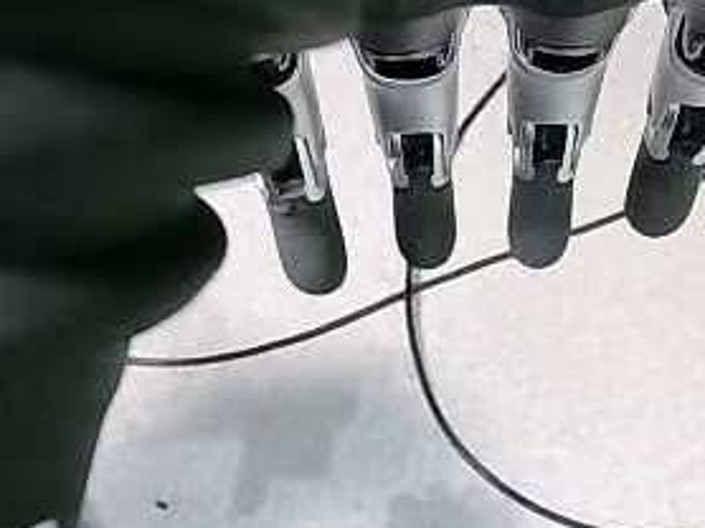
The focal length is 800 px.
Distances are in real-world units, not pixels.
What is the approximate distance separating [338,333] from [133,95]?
0.486 meters

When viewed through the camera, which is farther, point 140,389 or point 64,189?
point 140,389

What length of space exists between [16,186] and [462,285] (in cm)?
50.7

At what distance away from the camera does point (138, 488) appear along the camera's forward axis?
1.626 ft

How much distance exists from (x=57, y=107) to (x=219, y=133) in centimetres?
1.3

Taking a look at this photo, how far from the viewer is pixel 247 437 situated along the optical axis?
50.5 centimetres

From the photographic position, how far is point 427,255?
7.16 inches

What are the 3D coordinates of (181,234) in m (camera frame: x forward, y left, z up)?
(0.065, 0.013, 0.002)

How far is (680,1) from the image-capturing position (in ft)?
0.346

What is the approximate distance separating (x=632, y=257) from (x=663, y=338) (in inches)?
2.57

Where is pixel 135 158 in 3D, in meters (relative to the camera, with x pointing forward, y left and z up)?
(0.057, 0.014, 0.006)

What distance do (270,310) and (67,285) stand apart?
0.499 m

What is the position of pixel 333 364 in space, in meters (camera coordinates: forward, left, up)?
(0.526, 0.013, -0.065)

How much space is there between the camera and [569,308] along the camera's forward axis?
0.533 metres

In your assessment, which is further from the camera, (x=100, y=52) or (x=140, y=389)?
(x=140, y=389)

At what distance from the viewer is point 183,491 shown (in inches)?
19.34

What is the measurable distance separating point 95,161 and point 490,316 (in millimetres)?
494

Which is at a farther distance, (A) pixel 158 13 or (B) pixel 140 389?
(B) pixel 140 389

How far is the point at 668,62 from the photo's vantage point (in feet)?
0.454

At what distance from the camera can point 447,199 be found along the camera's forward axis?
0.171 metres

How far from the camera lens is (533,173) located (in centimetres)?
18.0
